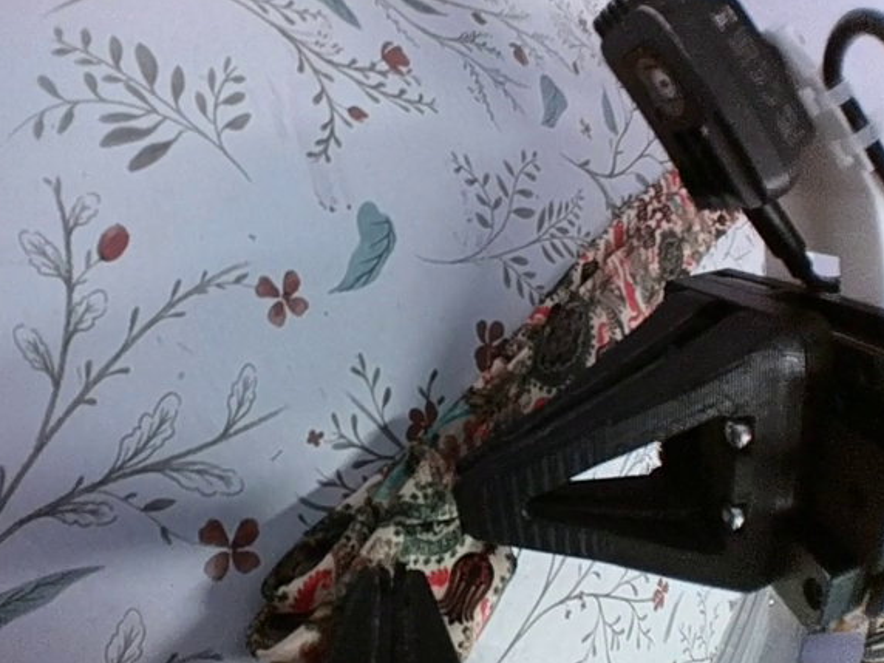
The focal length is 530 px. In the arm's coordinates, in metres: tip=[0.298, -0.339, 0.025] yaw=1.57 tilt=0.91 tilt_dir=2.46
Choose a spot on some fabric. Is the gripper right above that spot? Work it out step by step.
Fabric: at (401, 516)
Where the gripper would land: (333, 569)
Gap right in the picture ≈ 0.010 m
Gap up in the picture ≈ 0.012 m
Picture right, in the arm's axes = (cos(yaw), sin(yaw)) = (cos(1.57), sin(1.57)) = (0.001, 1.000)
Picture up, in the arm's axes = (-sin(yaw), cos(yaw)) = (-1.000, 0.001)
Move = gap right × picture right + gap up × picture up = 0.010 × (0.001, 1.000) + 0.012 × (-1.000, 0.001) = (-0.012, 0.010) m
New position = tip + move = (0.298, -0.339) + (-0.012, 0.010) = (0.286, -0.329) m
Length of the move = √((-0.012)² + 0.010²) = 0.016 m
Lined up (within 0.02 m)? 0.016 < 0.02, so yes
